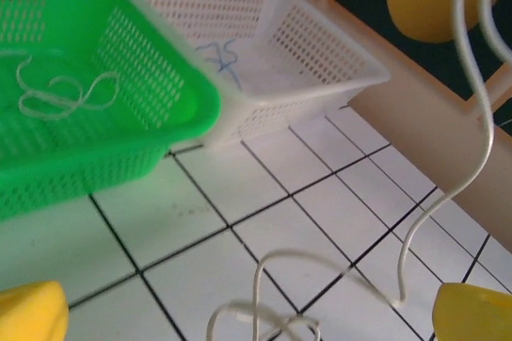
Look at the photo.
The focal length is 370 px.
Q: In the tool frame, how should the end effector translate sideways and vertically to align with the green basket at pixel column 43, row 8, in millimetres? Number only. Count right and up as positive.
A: -212, 49
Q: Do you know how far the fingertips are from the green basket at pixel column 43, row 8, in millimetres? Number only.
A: 410
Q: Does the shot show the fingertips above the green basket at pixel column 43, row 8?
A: no
